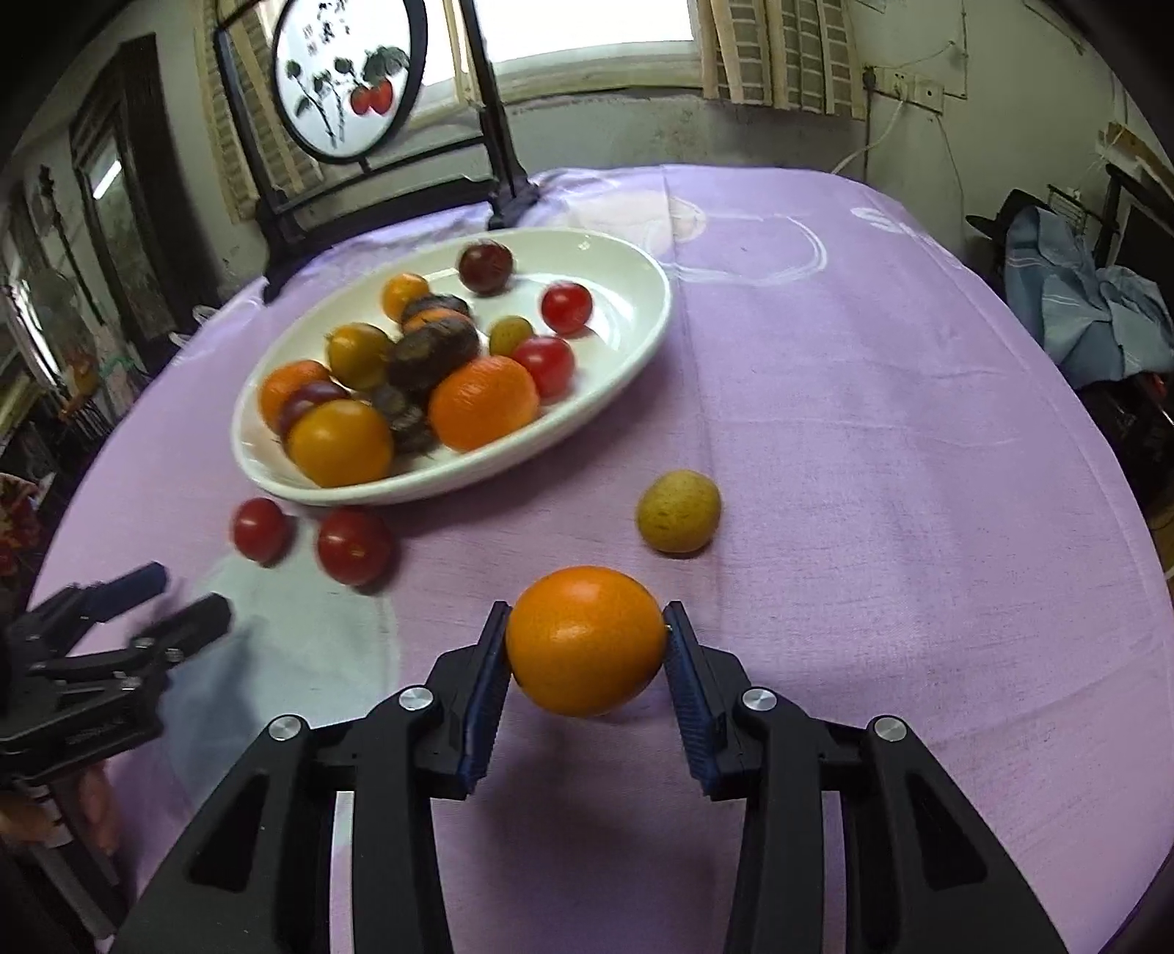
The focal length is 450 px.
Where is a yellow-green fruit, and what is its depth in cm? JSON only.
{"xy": [679, 511], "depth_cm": 13.9}
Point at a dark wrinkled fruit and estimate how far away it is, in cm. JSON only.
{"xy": [430, 352], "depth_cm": 15.9}
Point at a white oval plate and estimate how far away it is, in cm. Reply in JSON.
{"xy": [625, 329], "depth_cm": 22.3}
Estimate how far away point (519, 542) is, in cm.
16.4
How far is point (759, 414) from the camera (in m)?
0.183
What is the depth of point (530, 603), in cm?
10.3
